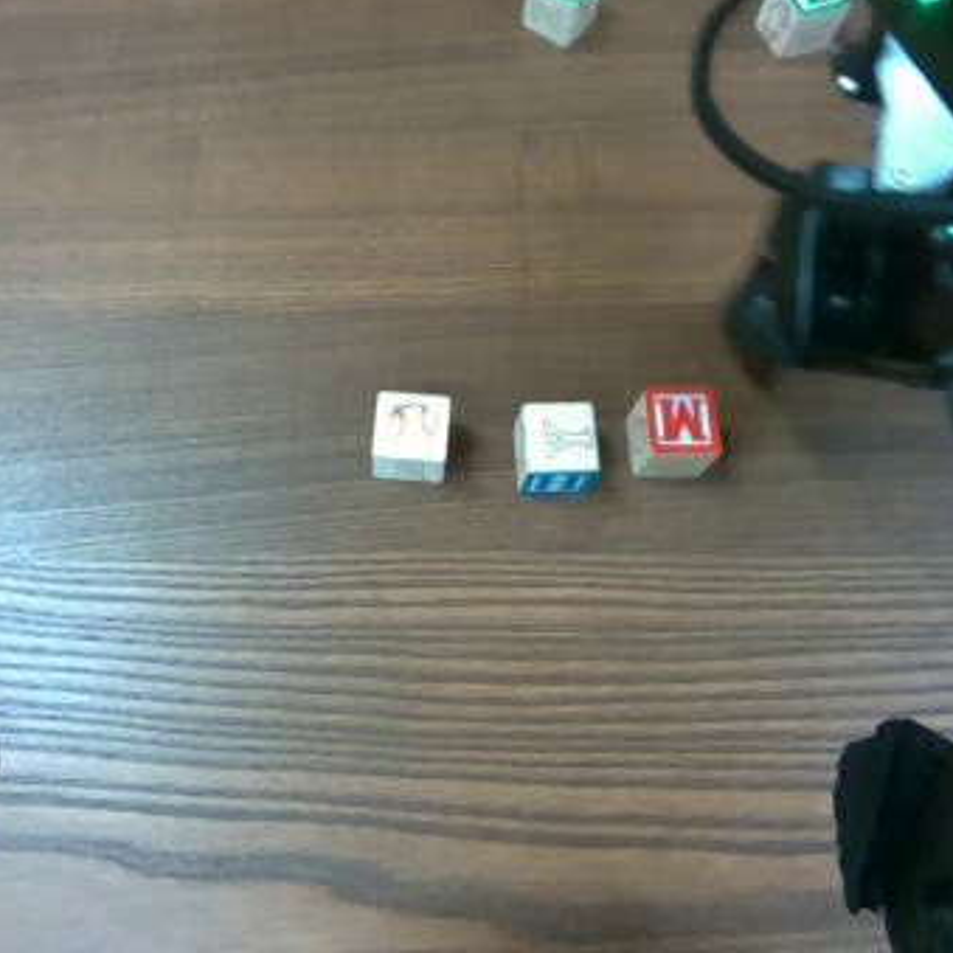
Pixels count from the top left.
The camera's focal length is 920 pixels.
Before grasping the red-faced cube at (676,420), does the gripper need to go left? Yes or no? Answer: No
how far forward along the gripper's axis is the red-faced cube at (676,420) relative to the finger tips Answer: Roughly 27 centimeters
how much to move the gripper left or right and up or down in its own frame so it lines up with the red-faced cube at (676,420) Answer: 10 centimeters to the right, then 8 centimeters down
